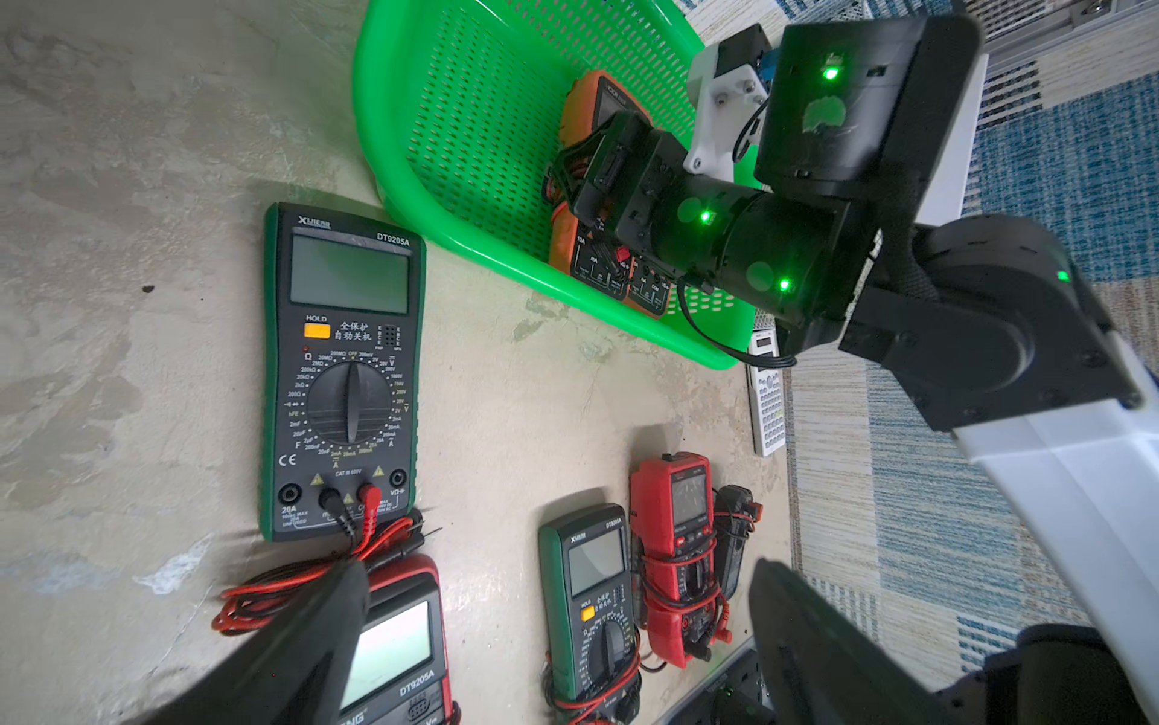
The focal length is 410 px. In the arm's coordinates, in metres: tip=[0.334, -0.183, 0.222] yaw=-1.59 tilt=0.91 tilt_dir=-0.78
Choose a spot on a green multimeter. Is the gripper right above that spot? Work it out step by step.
Green multimeter: pixel (344, 263)
Spot straight below the gripper: (351, 483)
Offset right in the image ~ -0.012 m
Offset up in the image ~ 0.115 m
Image right, in the arm's axes = (cos(yaw), sin(yaw)) = (cos(-1.59), sin(-1.59)) = (-0.019, -1.000)
Image up, in the arm's axes = (-sin(yaw), cos(yaw)) = (1.000, -0.019)
Move = offset right * image right + offset up * image up = -0.012 * (-0.019, -1.000) + 0.115 * (1.000, -0.019) = (0.115, 0.010) m
Goal = tip + move = (0.334, -0.183) + (0.115, 0.010) = (0.449, -0.173) m
Distance to move = sqrt(0.115**2 + 0.010**2) = 0.115 m
Lined up (within 0.02 m)? 0.115 >= 0.02, so no
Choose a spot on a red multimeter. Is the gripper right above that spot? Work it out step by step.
Red multimeter: pixel (686, 602)
Spot straight below the gripper: (351, 483)
Offset right in the image ~ 0.274 m
Offset up in the image ~ -0.123 m
Image right, in the arm's axes = (cos(yaw), sin(yaw)) = (cos(-1.59), sin(-1.59)) = (-0.019, -1.000)
Image up, in the arm's axes = (-sin(yaw), cos(yaw)) = (1.000, -0.019)
Move = offset right * image right + offset up * image up = 0.274 * (-0.019, -1.000) + (-0.123) * (1.000, -0.019) = (-0.128, -0.272) m
Goal = tip + move = (0.334, -0.183) + (-0.128, -0.272) = (0.206, -0.455) m
Distance to move = sqrt((-0.128)**2 + (-0.272)**2) = 0.301 m
Lined up (within 0.02 m)? 0.301 >= 0.02, so no
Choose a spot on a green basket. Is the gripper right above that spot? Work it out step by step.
Green basket: pixel (468, 71)
Spot straight below the gripper: (351, 483)
Offset right in the image ~ 0.066 m
Offset up in the image ~ 0.278 m
Image right, in the arm's axes = (cos(yaw), sin(yaw)) = (cos(-1.59), sin(-1.59)) = (-0.019, -1.000)
Image up, in the arm's axes = (-sin(yaw), cos(yaw)) = (1.000, -0.019)
Move = offset right * image right + offset up * image up = 0.066 * (-0.019, -1.000) + 0.278 * (1.000, -0.019) = (0.277, -0.071) m
Goal = tip + move = (0.334, -0.183) + (0.277, -0.071) = (0.611, -0.254) m
Distance to move = sqrt(0.277**2 + (-0.071)**2) = 0.286 m
Lined up (within 0.02 m)? 0.286 >= 0.02, so no
